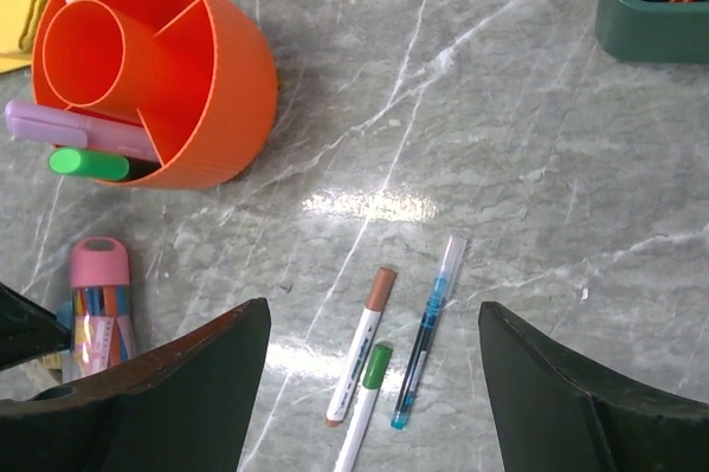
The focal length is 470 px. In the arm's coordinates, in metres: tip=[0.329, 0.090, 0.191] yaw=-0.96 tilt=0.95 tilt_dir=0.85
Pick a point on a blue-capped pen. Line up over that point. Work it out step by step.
Blue-capped pen: at (451, 260)
Spot straight below the gripper: (465, 288)
Error right in the picture ≈ -0.009 m
Error up in the picture ≈ 0.019 m
Picture right, in the arm's axes = (cos(yaw), sin(yaw)) = (cos(-0.96), sin(-0.96)) = (0.574, -0.819)
Picture up, in the arm's axes = (-sin(yaw), cos(yaw)) = (0.819, 0.574)
Move = error right × picture right + error up × picture up = -0.009 × (0.574, -0.819) + 0.019 × (0.819, 0.574) = (0.010, 0.018) m
New position = tip + move = (0.329, 0.090) + (0.010, 0.018) = (0.339, 0.108) m
Distance to move = √(0.010² + 0.018²) = 0.021 m
Lined up before the move (within 0.02 m)? 0.021 ≥ 0.02, so no
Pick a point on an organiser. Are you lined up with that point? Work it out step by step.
Organiser: at (156, 53)
Spot straight below the gripper: (465, 288)
Error right in the picture ≈ -0.167 m
Error up in the picture ≈ 0.143 m
Picture right, in the arm's axes = (cos(yaw), sin(yaw)) = (cos(-0.96), sin(-0.96)) = (0.574, -0.819)
Picture up, in the arm's axes = (-sin(yaw), cos(yaw)) = (0.819, 0.574)
Move = error right × picture right + error up × picture up = -0.167 × (0.574, -0.819) + 0.143 × (0.819, 0.574) = (0.021, 0.219) m
New position = tip + move = (0.329, 0.090) + (0.021, 0.219) = (0.350, 0.309) m
Distance to move = √(0.021² + 0.219²) = 0.220 m
Lined up (within 0.02 m)? 0.220 ≥ 0.02, so no
